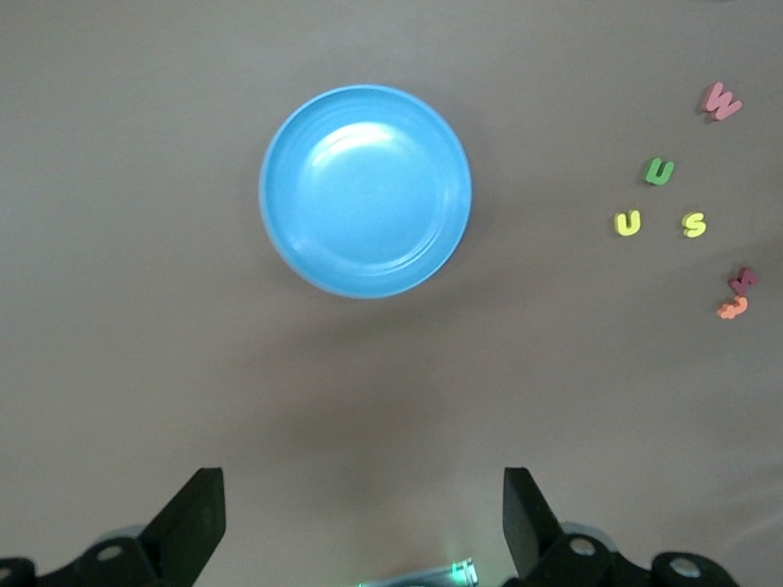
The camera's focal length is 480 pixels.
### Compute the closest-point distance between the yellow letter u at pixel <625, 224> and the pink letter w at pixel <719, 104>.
about 0.109 m

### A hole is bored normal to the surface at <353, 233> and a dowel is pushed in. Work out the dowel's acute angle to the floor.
about 89 deg

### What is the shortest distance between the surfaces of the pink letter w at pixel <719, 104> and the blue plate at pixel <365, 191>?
about 0.235 m

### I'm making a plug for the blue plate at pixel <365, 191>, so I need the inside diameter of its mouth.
about 0.189 m

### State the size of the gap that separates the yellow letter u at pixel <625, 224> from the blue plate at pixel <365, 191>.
about 0.158 m

